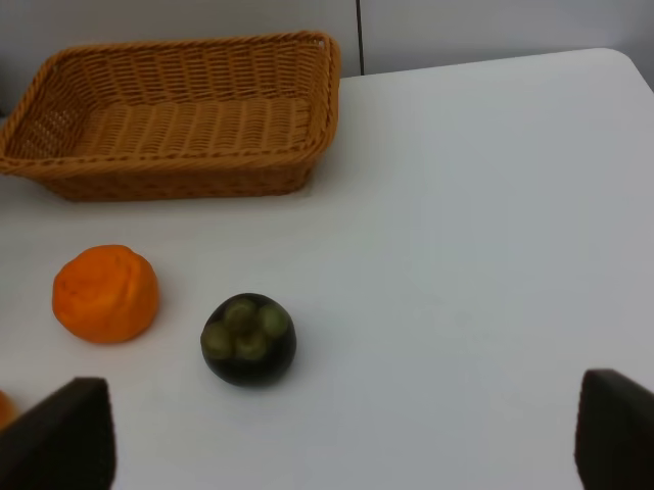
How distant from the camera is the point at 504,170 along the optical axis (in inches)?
21.28

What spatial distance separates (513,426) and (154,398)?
231mm

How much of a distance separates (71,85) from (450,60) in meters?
0.394

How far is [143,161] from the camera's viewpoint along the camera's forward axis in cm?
46.9

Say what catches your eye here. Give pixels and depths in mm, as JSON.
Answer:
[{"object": "mangosteen", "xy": [249, 340], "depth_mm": 386}]

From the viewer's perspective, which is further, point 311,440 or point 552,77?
point 552,77

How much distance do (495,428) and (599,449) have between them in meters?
0.285

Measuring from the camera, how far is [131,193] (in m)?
0.528

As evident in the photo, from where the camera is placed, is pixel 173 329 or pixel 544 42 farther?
pixel 544 42

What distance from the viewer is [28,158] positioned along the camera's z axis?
1.796ft

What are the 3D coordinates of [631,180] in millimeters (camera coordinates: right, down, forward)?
(249, -54, 519)

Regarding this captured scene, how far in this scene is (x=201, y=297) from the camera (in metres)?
0.471

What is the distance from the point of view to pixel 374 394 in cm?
40.5

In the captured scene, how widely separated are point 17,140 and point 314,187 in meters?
0.257

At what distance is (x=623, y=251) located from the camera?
0.467m

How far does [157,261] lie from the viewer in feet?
1.629

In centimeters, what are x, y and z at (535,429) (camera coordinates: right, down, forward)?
(12.4, 11.1, 37.8)
